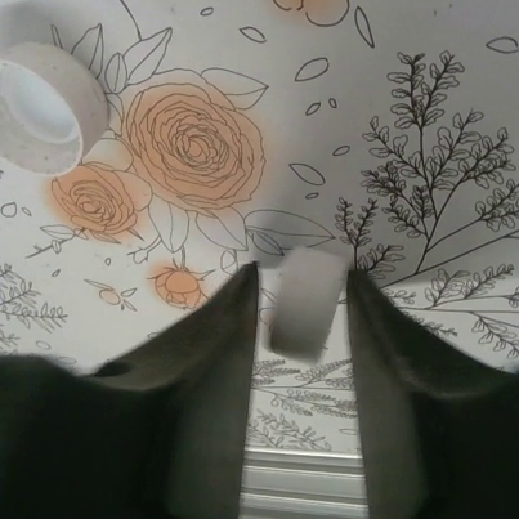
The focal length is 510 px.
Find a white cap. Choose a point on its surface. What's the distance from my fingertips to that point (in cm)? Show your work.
Where the fingertips would meet: pixel (301, 277), depth ≈ 14.9 cm
White cap: pixel (303, 305), depth ≈ 13.2 cm
Ahead = object depth − fingertip depth = 13.2 − 14.9 = -1.7 cm
Right of the fingertips ≈ 0.1 cm
Down from the fingertips ≈ 0.5 cm
Straight-line distance = √(ahead² + right² + down²) = √((-1.7)² + 0.1² + 0.5²) = 1.8 cm
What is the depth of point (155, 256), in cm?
16.2
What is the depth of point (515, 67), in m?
0.103
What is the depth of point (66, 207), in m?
0.156
